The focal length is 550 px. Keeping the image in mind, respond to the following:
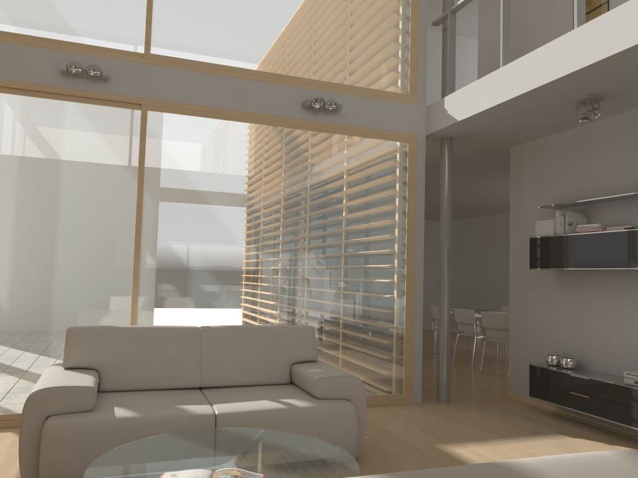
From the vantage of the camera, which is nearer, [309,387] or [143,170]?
[309,387]

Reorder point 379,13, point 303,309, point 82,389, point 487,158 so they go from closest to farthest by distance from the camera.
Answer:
point 82,389 → point 303,309 → point 379,13 → point 487,158

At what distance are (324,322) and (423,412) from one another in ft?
4.03

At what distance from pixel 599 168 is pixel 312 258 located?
270 cm

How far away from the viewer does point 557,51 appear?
3991 millimetres

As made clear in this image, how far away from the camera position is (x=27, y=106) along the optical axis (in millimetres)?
4415

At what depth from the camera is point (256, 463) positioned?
2.52 m

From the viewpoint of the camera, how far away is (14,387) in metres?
4.28

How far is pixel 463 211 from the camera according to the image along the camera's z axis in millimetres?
11793

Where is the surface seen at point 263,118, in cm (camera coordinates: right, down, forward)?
(-51, -111, 507)

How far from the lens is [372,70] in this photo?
5.49 meters

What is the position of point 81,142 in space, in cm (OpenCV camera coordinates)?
(-195, -79, 454)

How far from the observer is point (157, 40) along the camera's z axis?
478 centimetres

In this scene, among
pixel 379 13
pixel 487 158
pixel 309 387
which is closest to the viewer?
pixel 309 387

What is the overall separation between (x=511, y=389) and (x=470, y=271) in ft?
23.8

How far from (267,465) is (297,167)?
3.16 metres

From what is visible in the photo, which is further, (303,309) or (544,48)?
(303,309)

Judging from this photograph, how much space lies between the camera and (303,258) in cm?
513

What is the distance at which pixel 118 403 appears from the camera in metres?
3.33

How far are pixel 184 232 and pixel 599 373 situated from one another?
379 cm

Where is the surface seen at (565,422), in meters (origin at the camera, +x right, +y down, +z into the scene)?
(2.17, 1.62, 4.87)

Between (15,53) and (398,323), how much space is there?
4073 mm

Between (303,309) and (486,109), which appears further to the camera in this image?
(303,309)
